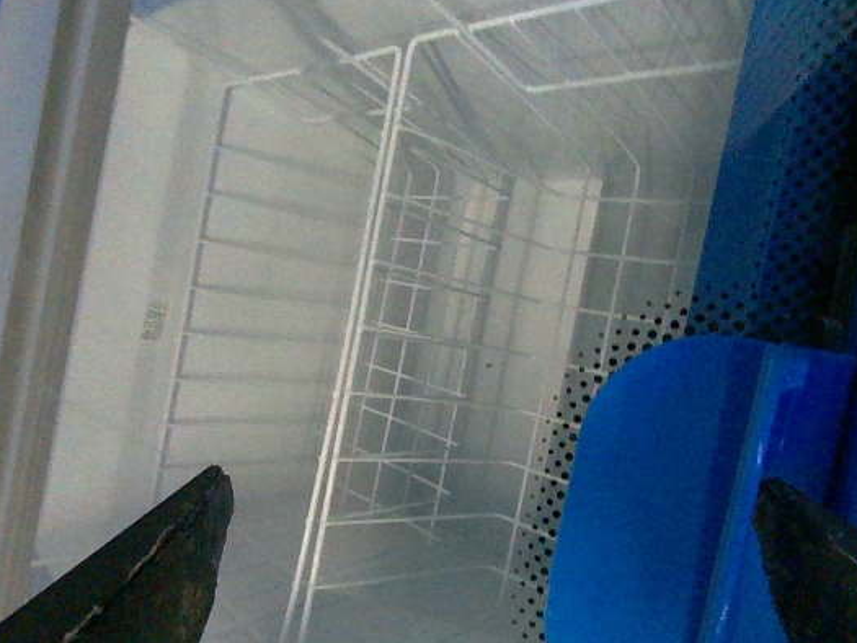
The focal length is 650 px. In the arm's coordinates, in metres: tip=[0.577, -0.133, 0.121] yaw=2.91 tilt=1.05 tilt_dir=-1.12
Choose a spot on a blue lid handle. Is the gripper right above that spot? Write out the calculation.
Blue lid handle: pixel (676, 526)
Going straight down, the gripper lands at: (594, 495)
Error right in the picture ≈ 0.016 m
Error up in the picture ≈ -0.006 m
Picture right, in the arm's axes = (cos(yaw), sin(yaw)) = (cos(2.91), sin(2.91)) = (-0.973, 0.230)
Picture up, in the arm's axes = (-sin(yaw), cos(yaw)) = (-0.230, -0.973)
Move = error right * picture right + error up * picture up = 0.016 * (-0.973, 0.230) + (-0.006) * (-0.230, -0.973) = (-0.014, 0.010) m
Target = tip + move = (0.577, -0.133) + (-0.014, 0.010) = (0.563, -0.123) m
Length of the move = sqrt((-0.014)^2 + 0.010^2) = 0.017 m
Lined up (within 0.02 m)? 0.017 < 0.02, so yes
